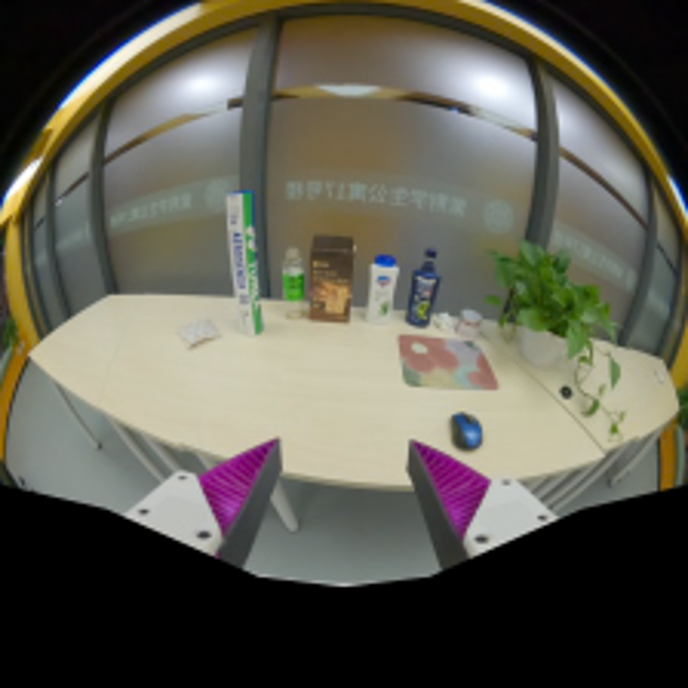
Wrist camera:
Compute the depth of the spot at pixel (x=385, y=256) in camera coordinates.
27.9 in
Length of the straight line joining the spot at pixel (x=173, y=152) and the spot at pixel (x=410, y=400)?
46.5 in
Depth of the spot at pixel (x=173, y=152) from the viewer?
25.8 in
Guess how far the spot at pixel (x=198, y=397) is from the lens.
20.8 in
